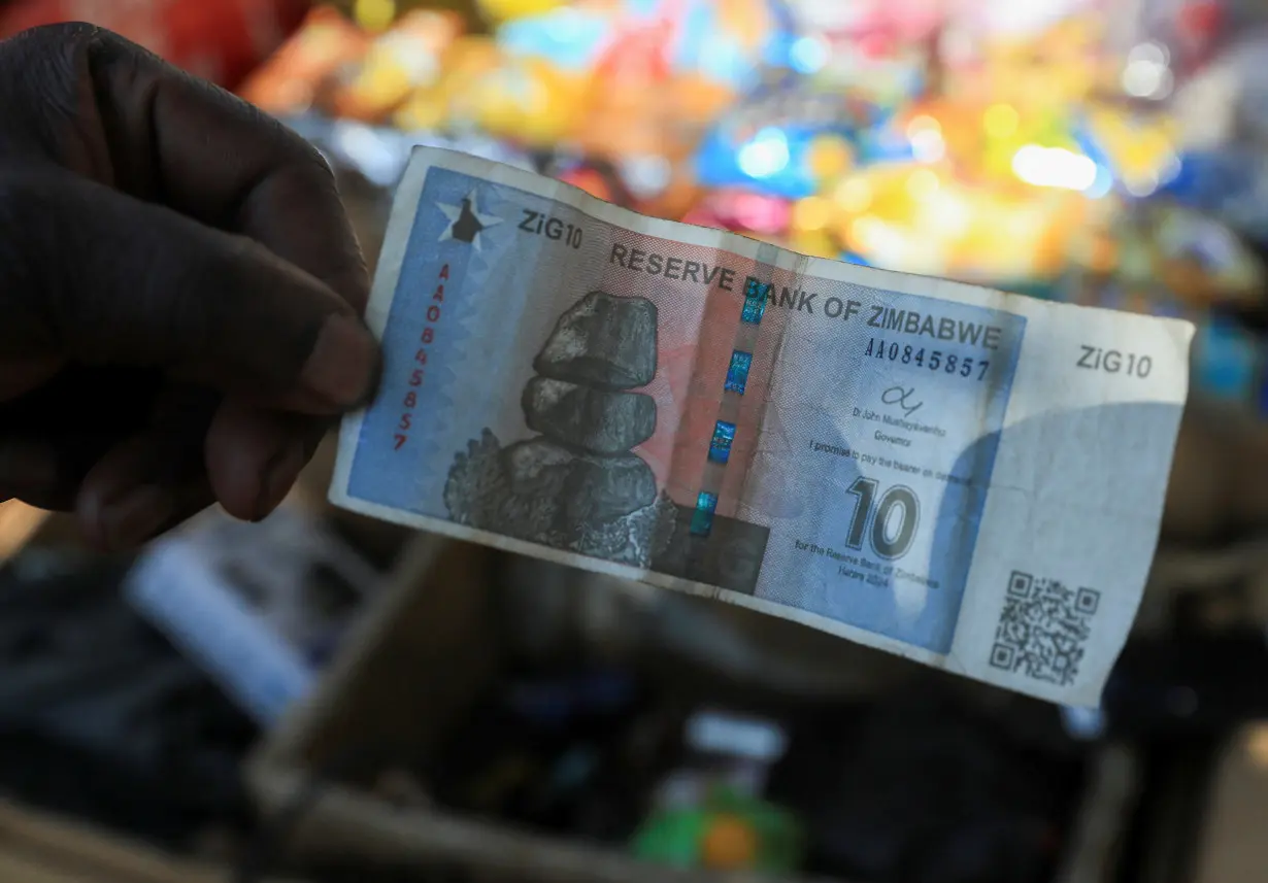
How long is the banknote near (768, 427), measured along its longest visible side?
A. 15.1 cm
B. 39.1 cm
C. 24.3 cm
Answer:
A
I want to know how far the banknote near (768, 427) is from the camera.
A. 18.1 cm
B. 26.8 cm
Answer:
B
